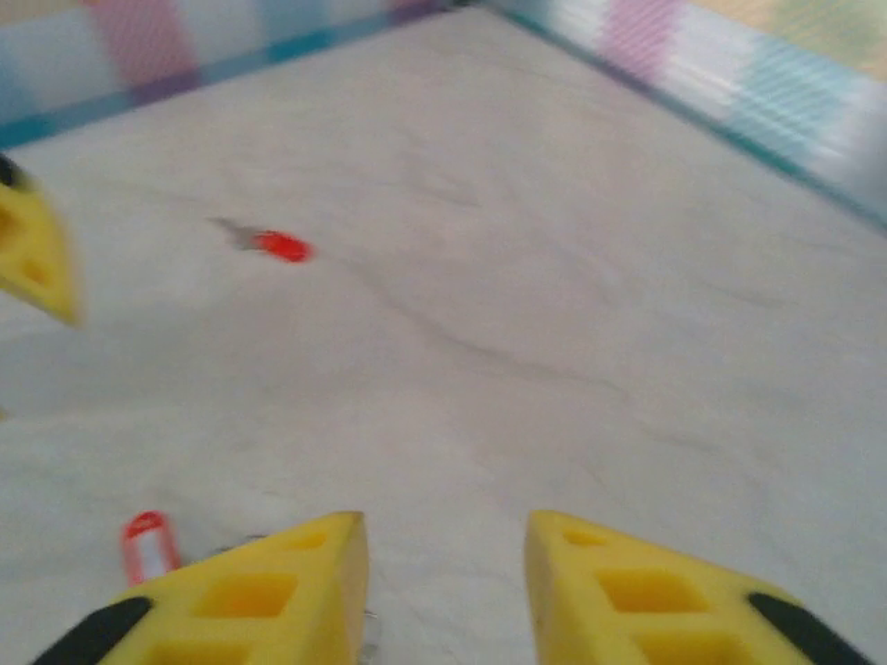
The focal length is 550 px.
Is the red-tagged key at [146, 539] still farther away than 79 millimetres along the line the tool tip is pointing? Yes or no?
yes

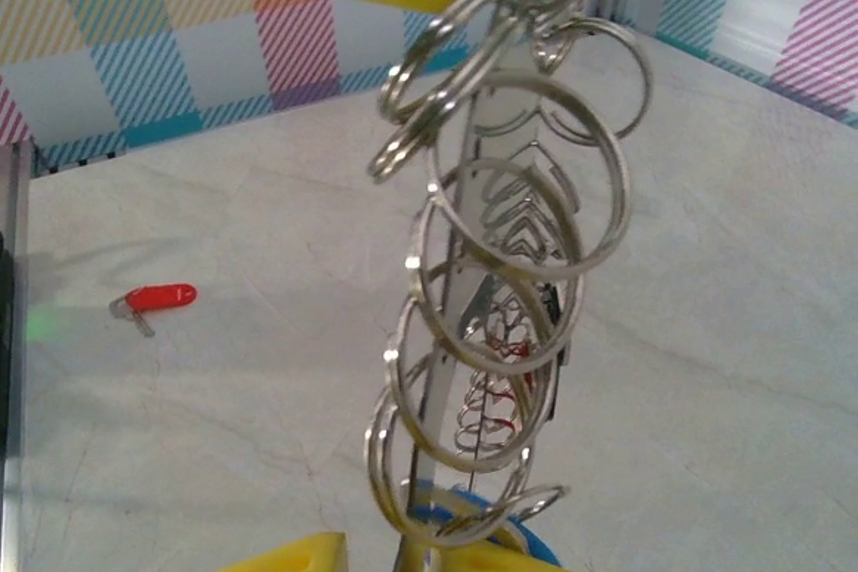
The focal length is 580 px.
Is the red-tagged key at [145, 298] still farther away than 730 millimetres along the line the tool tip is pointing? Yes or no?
no

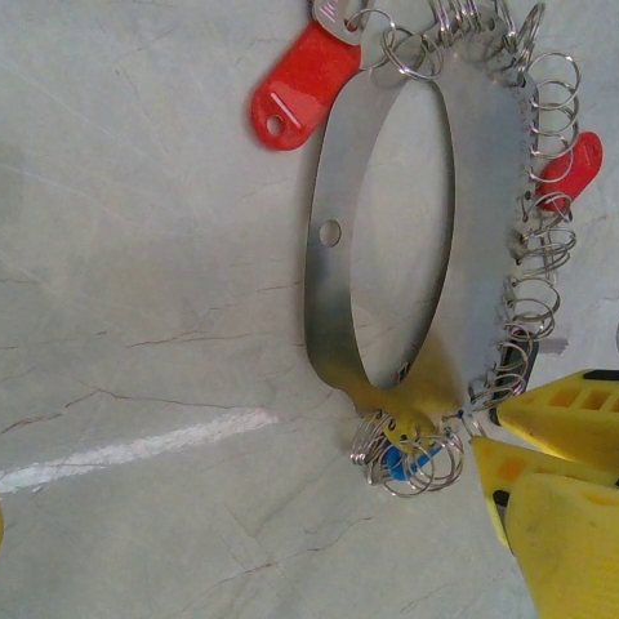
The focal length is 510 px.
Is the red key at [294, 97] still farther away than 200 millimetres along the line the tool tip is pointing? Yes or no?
no

